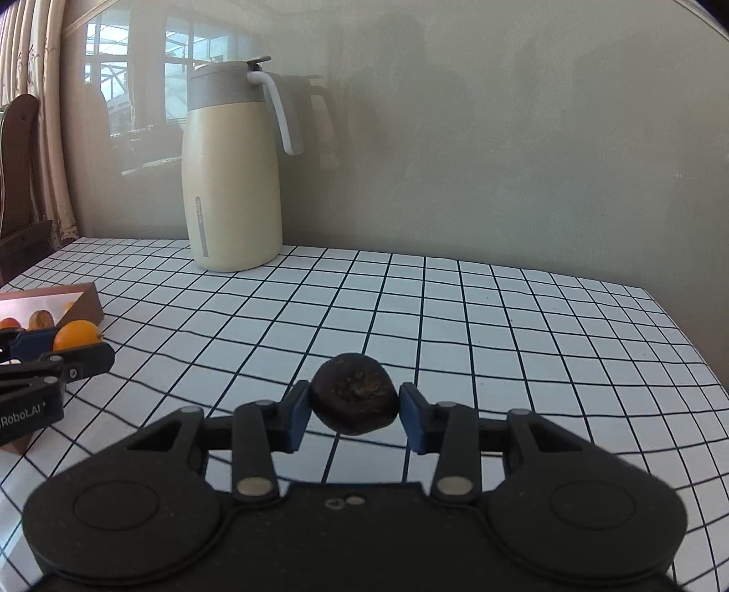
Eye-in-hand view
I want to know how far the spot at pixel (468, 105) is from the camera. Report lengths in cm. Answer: The spot at pixel (468, 105) sits about 38.3 centimeters away.
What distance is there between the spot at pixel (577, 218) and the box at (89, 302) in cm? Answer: About 65.7 centimeters, straight-line.
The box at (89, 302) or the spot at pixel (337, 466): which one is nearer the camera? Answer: Closer: the spot at pixel (337, 466)
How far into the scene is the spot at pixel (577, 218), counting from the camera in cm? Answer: I'd say 41.9 centimeters.
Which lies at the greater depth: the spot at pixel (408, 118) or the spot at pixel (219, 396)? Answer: the spot at pixel (408, 118)
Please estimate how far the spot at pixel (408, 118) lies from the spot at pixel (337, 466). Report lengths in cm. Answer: About 42.7 centimeters.
